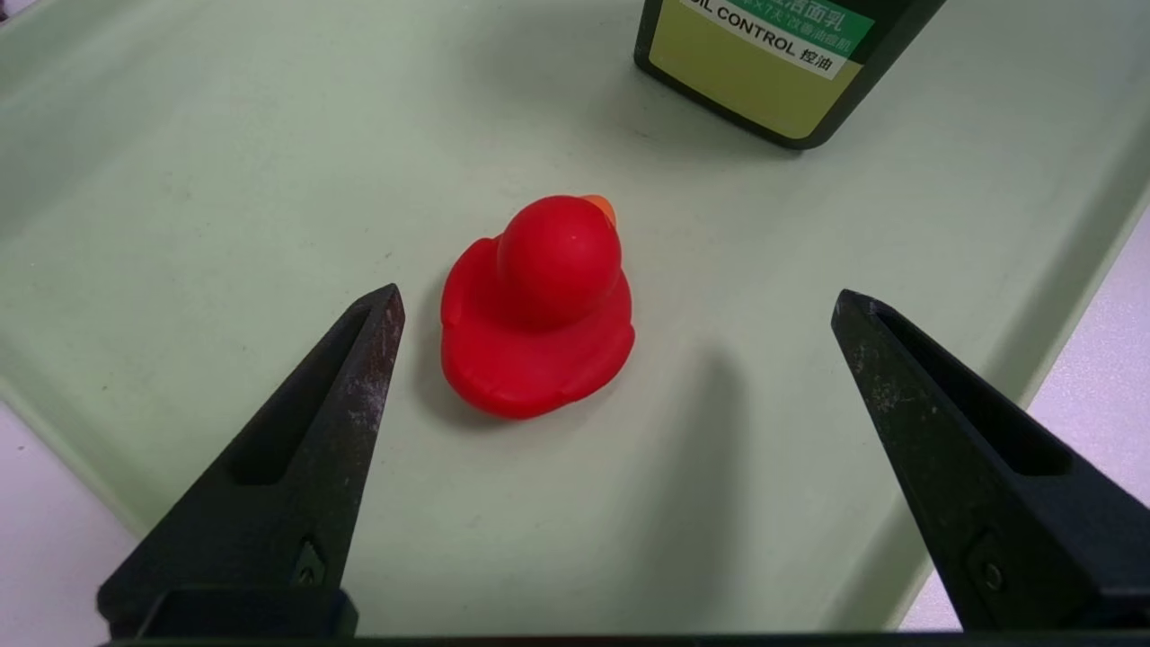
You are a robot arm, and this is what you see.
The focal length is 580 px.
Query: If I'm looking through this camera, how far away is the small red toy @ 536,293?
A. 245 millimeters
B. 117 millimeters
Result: B
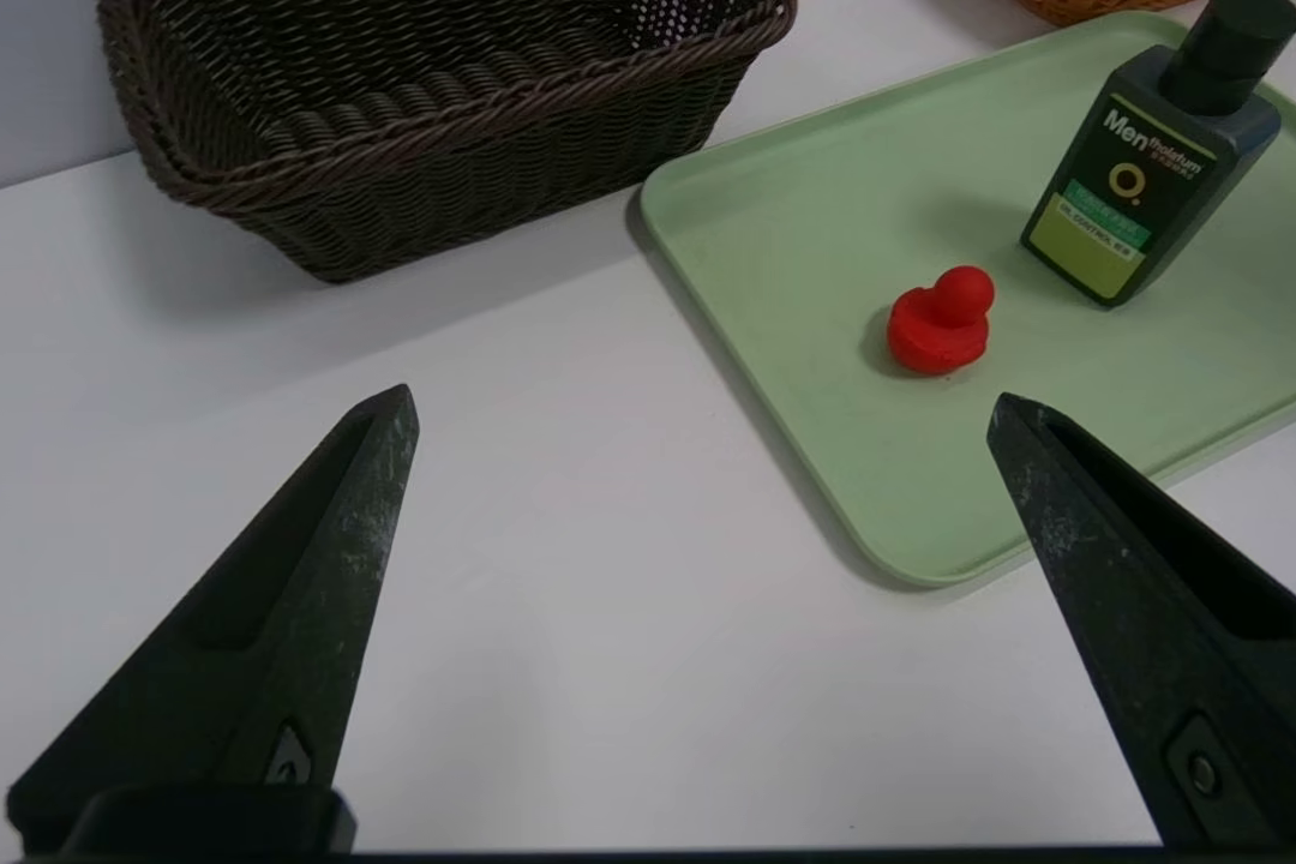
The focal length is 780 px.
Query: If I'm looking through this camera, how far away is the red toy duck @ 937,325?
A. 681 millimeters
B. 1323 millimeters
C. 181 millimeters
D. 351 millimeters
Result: D
